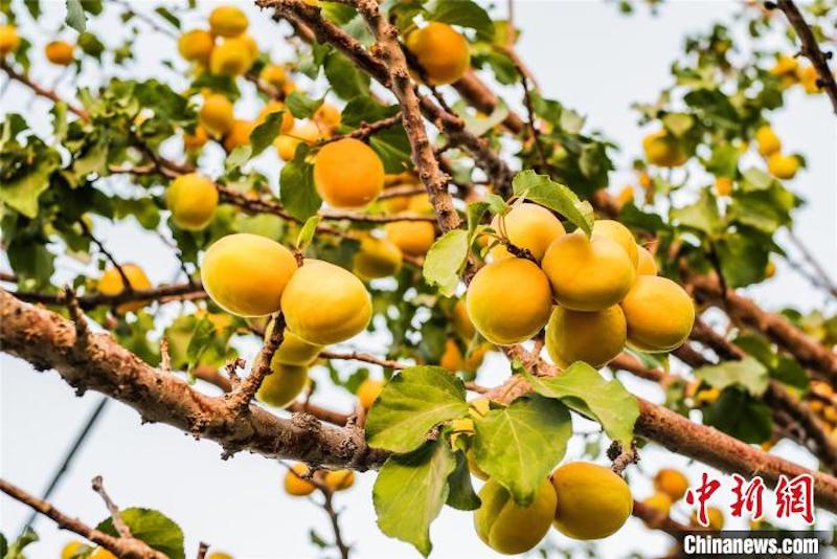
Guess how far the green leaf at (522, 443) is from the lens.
57.0 centimeters
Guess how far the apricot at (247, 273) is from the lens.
61.9 centimeters
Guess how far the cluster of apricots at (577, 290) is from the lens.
59.7 centimeters
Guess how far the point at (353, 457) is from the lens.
64.3 centimeters
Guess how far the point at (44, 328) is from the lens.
53.3 centimeters
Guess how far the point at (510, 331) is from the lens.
61.2 centimeters
